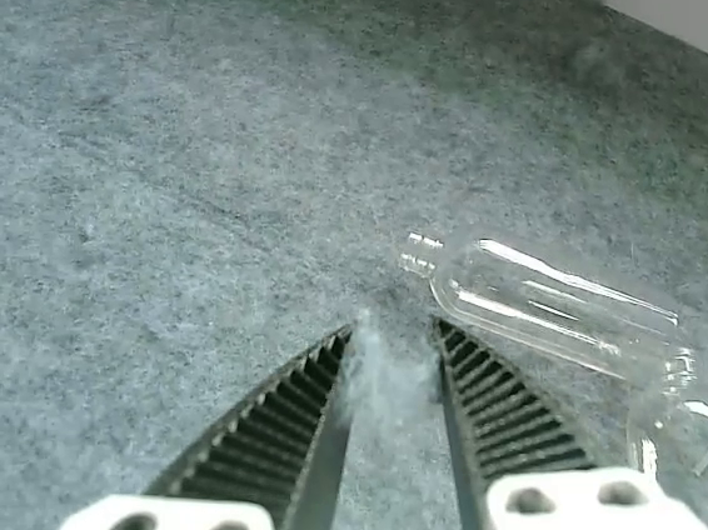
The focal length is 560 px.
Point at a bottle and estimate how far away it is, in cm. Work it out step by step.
Location: (534, 300)
Endpoints: (406, 243), (672, 352)
Apparent size = √((672 - 406)² + (352 - 243)²) = 287 px
Physical size ≈ 13.3 cm
Distance from the camera = focal length × physical size / apparent size = 560 × 13.3 / 287 = 26.0 cm
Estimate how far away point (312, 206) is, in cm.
26.0
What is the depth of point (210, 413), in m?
0.20
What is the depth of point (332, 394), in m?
0.11
